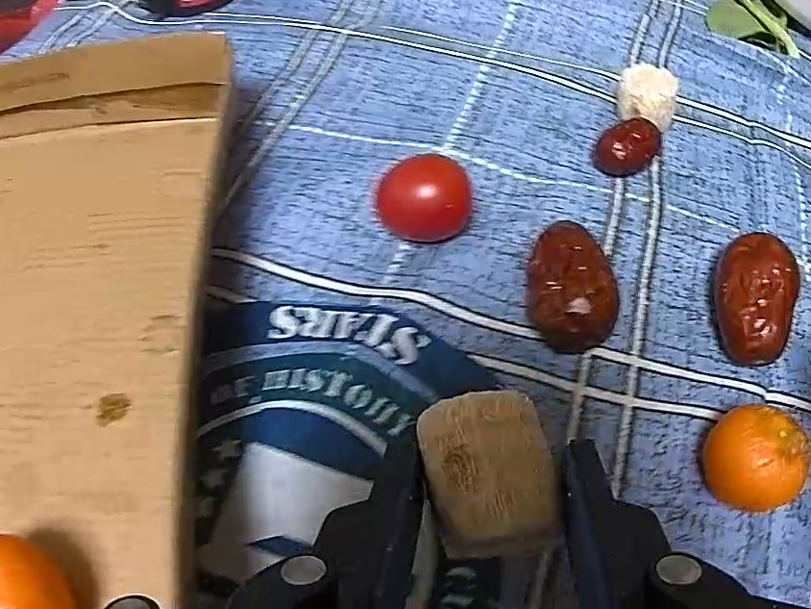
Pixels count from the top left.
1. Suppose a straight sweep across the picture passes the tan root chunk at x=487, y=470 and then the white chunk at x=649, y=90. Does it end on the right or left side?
right
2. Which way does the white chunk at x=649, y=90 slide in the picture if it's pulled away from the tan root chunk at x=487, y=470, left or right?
right
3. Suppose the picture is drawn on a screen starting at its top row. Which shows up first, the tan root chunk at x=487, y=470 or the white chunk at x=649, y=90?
the white chunk
